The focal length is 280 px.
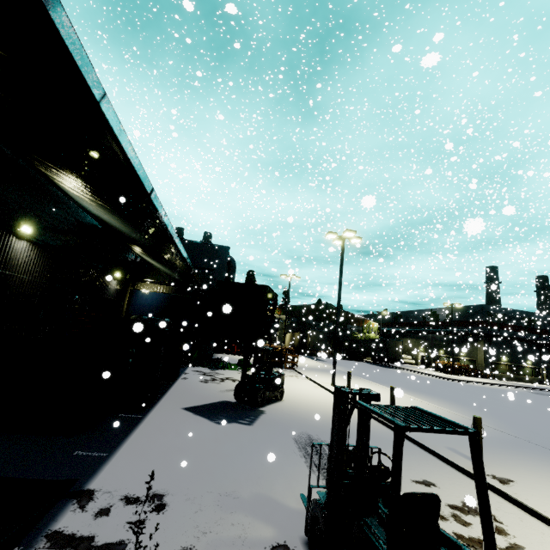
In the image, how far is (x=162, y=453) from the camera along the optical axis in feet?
20.1

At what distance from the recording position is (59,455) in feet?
18.2

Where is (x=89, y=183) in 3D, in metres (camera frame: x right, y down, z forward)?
(-5.00, -2.47, 7.42)

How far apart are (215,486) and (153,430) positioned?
3044 millimetres

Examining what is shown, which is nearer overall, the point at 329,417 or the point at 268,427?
the point at 268,427

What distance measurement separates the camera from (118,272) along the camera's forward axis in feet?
65.0

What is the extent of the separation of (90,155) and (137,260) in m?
19.6

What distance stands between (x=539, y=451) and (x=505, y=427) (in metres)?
4.65

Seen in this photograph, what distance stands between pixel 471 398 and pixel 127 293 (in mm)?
28006

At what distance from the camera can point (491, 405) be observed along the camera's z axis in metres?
18.8

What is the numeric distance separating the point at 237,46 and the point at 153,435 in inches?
414

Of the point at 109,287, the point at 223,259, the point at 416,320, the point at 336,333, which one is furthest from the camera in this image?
the point at 416,320

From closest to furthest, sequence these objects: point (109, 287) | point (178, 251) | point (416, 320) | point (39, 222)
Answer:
1. point (178, 251)
2. point (39, 222)
3. point (109, 287)
4. point (416, 320)

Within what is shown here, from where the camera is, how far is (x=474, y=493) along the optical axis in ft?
19.8

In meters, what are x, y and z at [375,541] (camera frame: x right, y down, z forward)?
(0.97, 2.56, 2.64)

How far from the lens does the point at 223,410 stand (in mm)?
9875

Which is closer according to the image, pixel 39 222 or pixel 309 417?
pixel 309 417

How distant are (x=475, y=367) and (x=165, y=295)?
46.1m

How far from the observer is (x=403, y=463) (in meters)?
7.15

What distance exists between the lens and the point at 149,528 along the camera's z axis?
3896 millimetres

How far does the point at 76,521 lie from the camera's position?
3854mm

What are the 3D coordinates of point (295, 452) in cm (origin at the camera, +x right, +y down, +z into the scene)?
(52, 453, 703)

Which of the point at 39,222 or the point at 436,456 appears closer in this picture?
the point at 436,456
